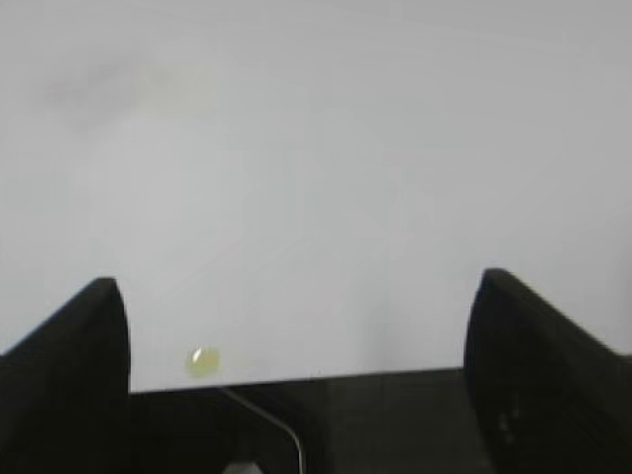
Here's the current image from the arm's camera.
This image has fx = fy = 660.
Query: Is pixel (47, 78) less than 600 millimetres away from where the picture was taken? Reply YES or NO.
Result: YES.
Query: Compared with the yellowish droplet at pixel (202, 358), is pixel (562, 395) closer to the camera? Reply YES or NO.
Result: YES.
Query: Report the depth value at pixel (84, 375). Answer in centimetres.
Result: 9.8 centimetres.
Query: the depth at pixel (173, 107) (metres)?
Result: 0.294 metres.
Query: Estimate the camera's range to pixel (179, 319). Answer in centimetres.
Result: 28.7 centimetres.
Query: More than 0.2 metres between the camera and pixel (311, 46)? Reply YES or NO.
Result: YES.
